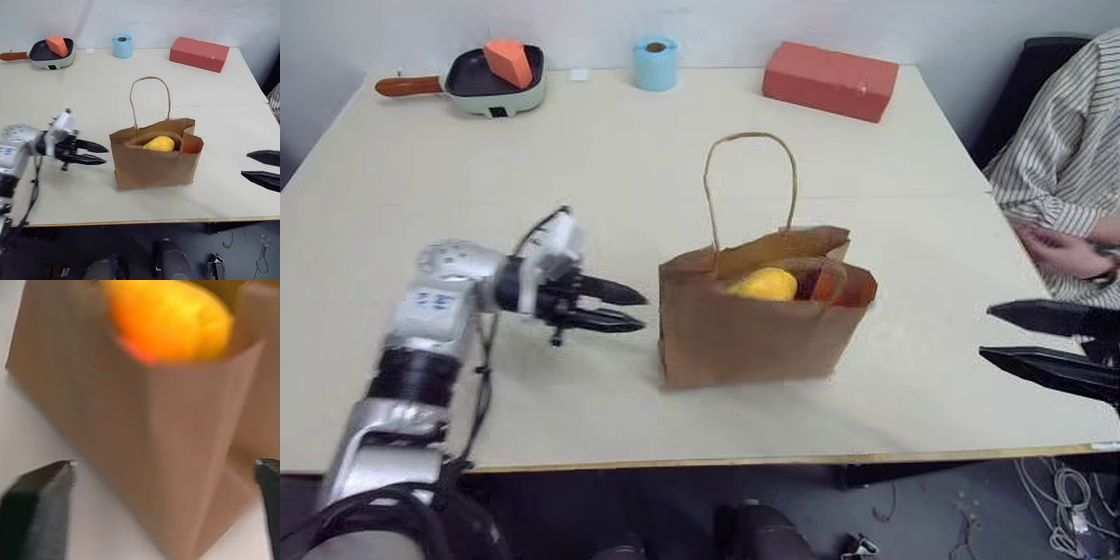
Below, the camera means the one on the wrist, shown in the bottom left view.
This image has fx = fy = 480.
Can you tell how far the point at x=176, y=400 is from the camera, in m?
0.181

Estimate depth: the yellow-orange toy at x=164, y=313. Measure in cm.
21.7

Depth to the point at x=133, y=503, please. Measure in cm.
24.4

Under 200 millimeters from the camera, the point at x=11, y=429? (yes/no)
no

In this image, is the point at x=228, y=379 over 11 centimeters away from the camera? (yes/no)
yes

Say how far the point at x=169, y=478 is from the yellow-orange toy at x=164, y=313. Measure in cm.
7.3

